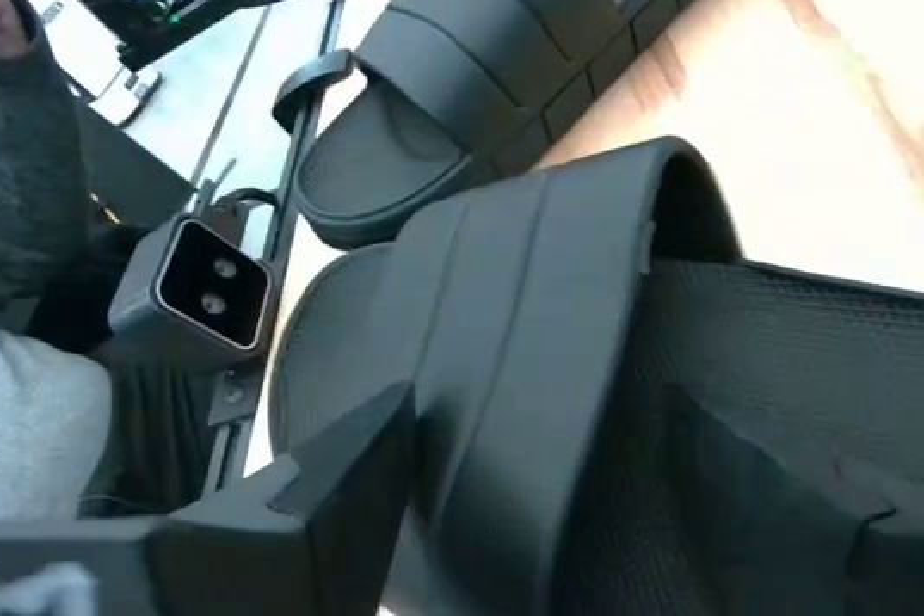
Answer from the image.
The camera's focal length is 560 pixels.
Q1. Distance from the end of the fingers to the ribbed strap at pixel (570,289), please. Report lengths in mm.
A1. 26 mm

